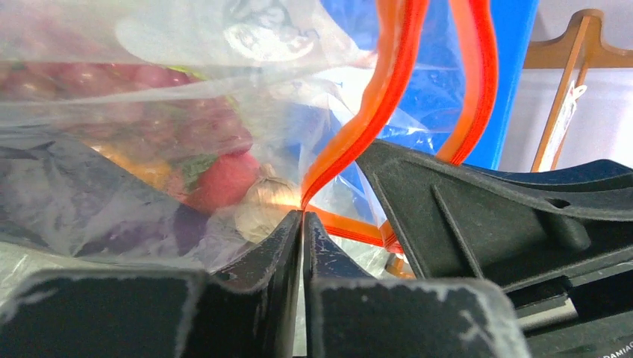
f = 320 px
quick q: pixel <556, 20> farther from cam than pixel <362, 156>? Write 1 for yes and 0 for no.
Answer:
1
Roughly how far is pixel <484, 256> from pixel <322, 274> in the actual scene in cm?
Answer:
The distance is about 9.7 cm.
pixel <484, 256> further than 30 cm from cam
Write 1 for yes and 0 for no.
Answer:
0
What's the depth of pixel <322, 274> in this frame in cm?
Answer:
It's roughly 7.9 cm from the lens.
